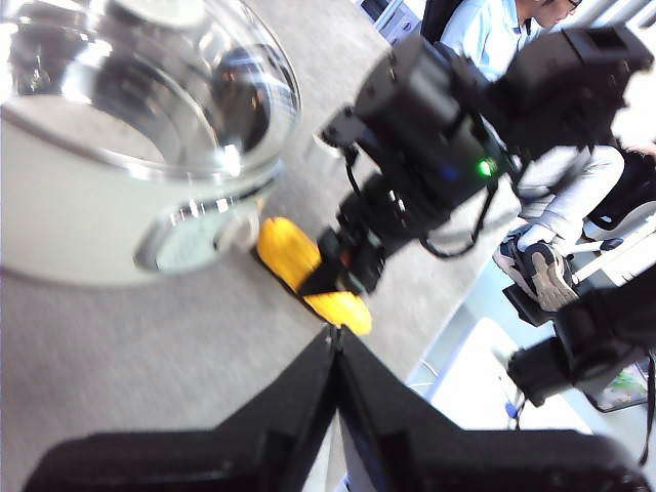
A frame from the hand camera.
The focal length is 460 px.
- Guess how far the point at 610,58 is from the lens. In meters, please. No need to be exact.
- ~0.25 m.
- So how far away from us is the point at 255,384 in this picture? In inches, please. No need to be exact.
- ~14 in.
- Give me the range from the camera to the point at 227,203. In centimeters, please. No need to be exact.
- ~29 cm.
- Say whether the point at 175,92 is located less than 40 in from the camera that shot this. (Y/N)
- Y.
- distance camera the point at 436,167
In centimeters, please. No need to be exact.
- ~30 cm.
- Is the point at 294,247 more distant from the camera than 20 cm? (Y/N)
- Y.
